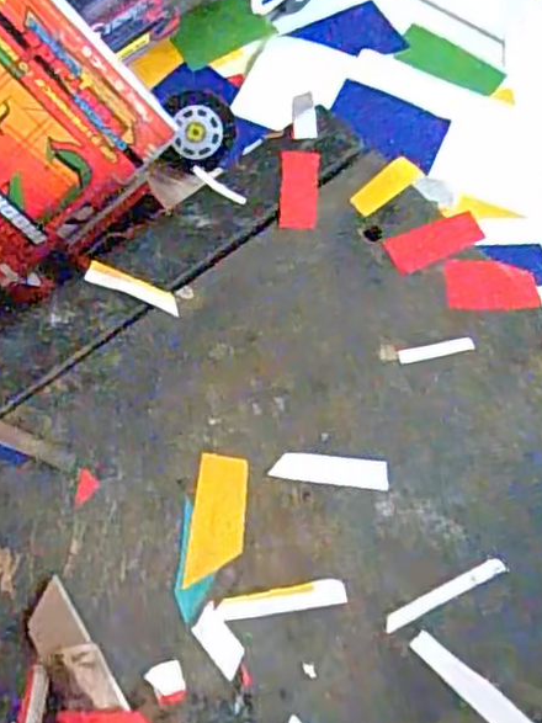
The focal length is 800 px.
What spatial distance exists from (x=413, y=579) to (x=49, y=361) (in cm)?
16.5

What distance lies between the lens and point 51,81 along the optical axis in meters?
0.407

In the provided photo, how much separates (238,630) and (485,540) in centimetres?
9.8

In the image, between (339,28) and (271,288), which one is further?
(339,28)

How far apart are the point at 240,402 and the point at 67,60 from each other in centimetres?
21.1

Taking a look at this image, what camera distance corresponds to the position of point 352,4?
2.168 feet

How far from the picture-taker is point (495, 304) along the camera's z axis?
0.356m

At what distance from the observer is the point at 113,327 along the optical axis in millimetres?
343

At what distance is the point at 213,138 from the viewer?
47.5cm

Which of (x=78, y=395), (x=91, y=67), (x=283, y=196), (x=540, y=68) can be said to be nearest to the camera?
(x=78, y=395)

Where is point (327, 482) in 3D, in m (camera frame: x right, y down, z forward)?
(0.021, 0.046, 0.331)

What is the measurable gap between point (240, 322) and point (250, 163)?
0.081 meters

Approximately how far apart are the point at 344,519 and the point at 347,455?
0.024 meters

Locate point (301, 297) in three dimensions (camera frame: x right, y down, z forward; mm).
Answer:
(13, -29, 354)

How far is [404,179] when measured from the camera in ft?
1.218

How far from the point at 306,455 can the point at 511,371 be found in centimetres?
9.2

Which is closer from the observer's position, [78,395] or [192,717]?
[192,717]

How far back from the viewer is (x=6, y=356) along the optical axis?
1.104 feet

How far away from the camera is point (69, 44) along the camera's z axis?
1.317 feet

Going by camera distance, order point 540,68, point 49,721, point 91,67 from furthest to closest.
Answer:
point 540,68 → point 91,67 → point 49,721

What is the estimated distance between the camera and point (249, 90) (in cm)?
63.4

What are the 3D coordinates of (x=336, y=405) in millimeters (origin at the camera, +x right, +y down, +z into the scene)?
(26, 17, 340)

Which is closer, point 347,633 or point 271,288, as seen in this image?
point 347,633
